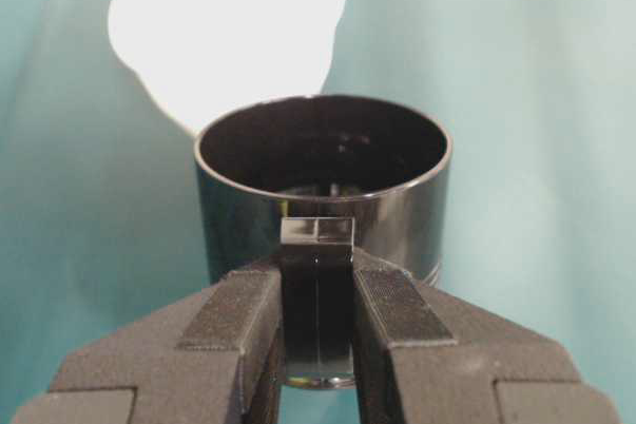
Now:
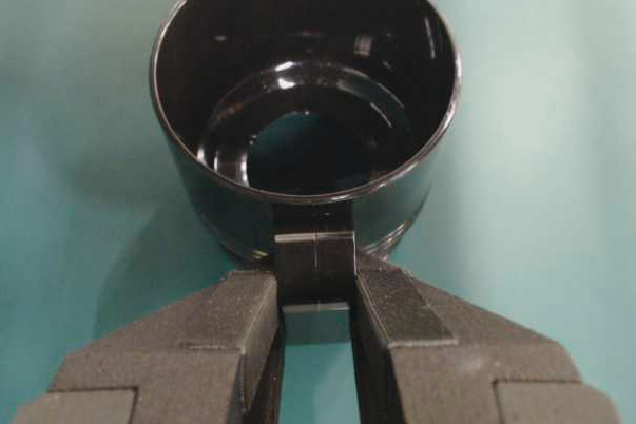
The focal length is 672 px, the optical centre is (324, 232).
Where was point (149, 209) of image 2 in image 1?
hidden
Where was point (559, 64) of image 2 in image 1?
[530, 190]
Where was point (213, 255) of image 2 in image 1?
hidden
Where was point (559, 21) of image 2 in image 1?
[528, 152]
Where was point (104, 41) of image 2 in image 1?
[132, 181]
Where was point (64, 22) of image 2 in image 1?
[97, 165]
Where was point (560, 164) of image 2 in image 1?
[534, 280]
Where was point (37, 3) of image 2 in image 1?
[73, 149]
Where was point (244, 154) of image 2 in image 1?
hidden
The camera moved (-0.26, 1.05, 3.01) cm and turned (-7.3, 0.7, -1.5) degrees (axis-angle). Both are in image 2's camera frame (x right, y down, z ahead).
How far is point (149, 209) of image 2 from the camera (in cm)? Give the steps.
Same point in image 1: hidden, so can't triangulate
Estimated depth: about 21.1 cm
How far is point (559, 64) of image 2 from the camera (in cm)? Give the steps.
Same point in image 1: (530, 190)
Lens distortion: small
With the camera's turn undone = (530, 190) rotated by (7.3, -0.7, 1.5) degrees = (526, 109)
Shift in y = 109 - 64 = 45 px
Pixels from centre = 109 - 232 = -123 px
Depth = (focal length * move down - pixels from centre * move ahead) / shift = (672 * 1.05 - (-123) * 3.01) / 45 = (705.6 - (-370.23)) / 45 = 1075.83 / 45 = 23.9 cm
